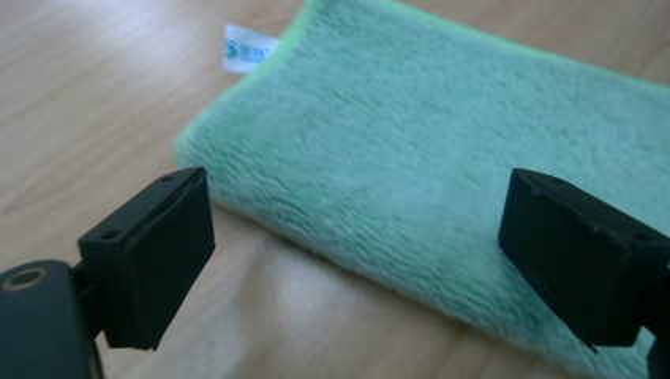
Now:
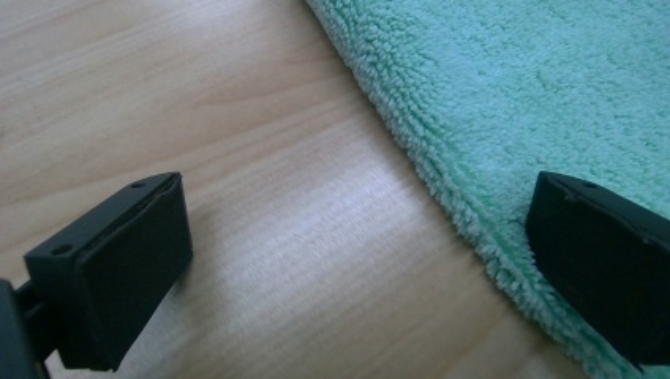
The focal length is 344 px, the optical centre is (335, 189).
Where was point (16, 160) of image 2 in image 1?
out of view
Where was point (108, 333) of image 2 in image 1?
on the gripper
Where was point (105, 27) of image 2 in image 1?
out of view
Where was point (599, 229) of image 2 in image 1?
on the gripper
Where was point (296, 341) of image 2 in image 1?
out of view
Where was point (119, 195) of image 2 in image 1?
on the gripper
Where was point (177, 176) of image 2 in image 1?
on the gripper
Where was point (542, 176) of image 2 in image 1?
on the gripper
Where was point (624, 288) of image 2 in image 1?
on the gripper
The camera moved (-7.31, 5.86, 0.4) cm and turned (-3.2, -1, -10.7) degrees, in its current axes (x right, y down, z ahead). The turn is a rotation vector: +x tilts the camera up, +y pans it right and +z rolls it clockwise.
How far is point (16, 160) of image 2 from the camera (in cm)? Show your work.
In image 1: out of view, so can't triangulate
Estimated depth ≈ 10.4 cm
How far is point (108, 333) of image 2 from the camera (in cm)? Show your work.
In image 1: it moves with the camera, so can't triangulate
Estimated depth ≈ 5.9 cm
